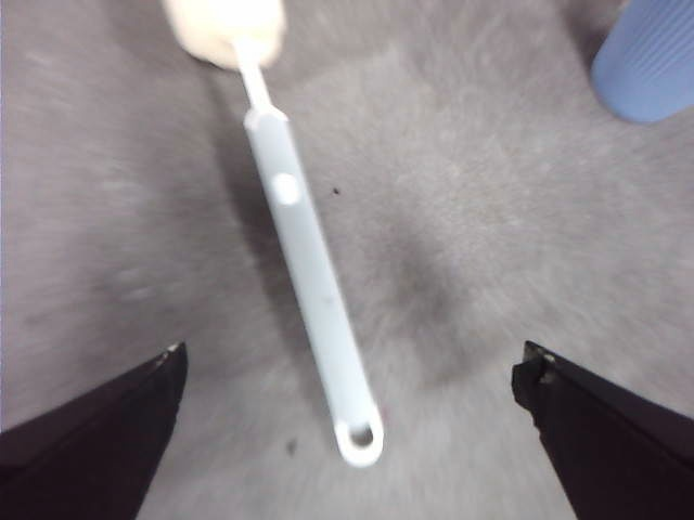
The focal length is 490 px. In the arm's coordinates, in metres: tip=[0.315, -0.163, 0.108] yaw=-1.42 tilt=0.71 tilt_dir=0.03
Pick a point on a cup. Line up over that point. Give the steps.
Cup: pixel (651, 60)
Spot straight below the gripper: (335, 388)
Offset right in the image ≈ 0.152 m
Offset up in the image ≈ 0.156 m
Image right, in the arm's axes = (cos(yaw), sin(yaw)) = (cos(-1.42), sin(-1.42)) = (0.150, -0.989)
Image up, in the arm's axes = (-sin(yaw), cos(yaw)) = (0.989, 0.150)
Move = offset right · image right + offset up · image up = 0.152 · (0.150, -0.989) + 0.156 · (0.989, 0.150) = (0.177, -0.127) m
Goal = tip + move = (0.315, -0.163) + (0.177, -0.127) = (0.492, -0.290) m
Distance to move = √(0.177² + (-0.127)²) = 0.218 m
Lined up before the move (within 0.02 m)? 0.218 ≥ 0.02, so no
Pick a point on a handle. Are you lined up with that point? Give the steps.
Handle: pixel (309, 272)
Spot straight below the gripper: (335, 388)
Offset right in the image ≈ -0.013 m
Offset up in the image ≈ 0.047 m
Image right, in the arm's axes = (cos(yaw), sin(yaw)) = (cos(-1.42), sin(-1.42)) = (0.150, -0.989)
Image up, in the arm's axes = (-sin(yaw), cos(yaw)) = (0.989, 0.150)
Move = offset right · image right + offset up · image up = -0.013 · (0.150, -0.989) + 0.047 · (0.989, 0.150) = (0.045, 0.020) m
Goal = tip + move = (0.315, -0.163) + (0.045, 0.020) = (0.360, -0.143) m
Distance to move = √(0.045² + 0.020²) = 0.049 m
Lined up (within 0.02 m)? 0.049 ≥ 0.02, so no
